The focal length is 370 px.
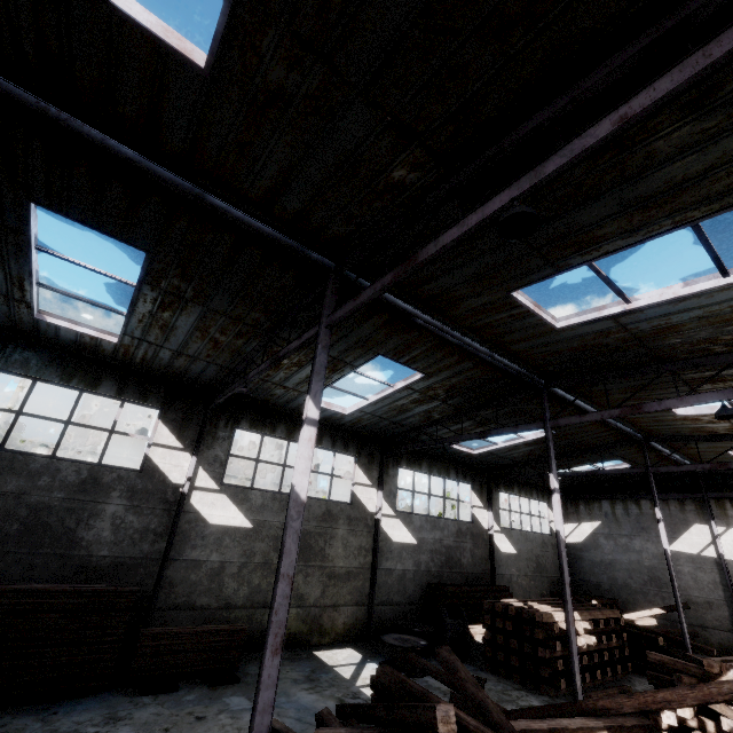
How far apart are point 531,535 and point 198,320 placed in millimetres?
22651

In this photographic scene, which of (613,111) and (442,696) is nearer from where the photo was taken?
(613,111)

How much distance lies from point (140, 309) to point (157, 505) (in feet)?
20.2

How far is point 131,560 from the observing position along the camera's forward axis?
10.5 meters

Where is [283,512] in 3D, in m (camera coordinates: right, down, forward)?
(-3.08, 5.42, 13.60)

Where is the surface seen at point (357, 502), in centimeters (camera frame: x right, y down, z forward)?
(-37, 580, 1566)

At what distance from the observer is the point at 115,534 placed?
413 inches

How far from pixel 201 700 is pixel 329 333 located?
8805mm

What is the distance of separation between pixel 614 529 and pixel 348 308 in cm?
2464

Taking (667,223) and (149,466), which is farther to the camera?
(149,466)

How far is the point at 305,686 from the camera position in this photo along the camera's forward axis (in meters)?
9.57

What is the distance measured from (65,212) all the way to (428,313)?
294 inches

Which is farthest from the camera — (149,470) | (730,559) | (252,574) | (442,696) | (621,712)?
(730,559)

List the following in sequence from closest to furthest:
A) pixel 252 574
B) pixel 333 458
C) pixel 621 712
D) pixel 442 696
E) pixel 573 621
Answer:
1. pixel 621 712
2. pixel 573 621
3. pixel 442 696
4. pixel 252 574
5. pixel 333 458

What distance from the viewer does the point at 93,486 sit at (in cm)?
1049

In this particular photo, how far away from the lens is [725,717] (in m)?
7.93

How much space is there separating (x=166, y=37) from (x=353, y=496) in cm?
1485

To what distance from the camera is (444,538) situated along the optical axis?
18.1 meters

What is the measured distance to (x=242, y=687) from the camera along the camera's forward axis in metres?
9.12

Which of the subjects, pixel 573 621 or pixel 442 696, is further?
pixel 442 696

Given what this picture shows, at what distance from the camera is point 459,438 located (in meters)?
13.7

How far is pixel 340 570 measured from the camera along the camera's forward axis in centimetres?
1432

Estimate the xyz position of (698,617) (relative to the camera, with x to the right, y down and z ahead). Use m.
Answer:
(16.58, 12.57, 18.33)
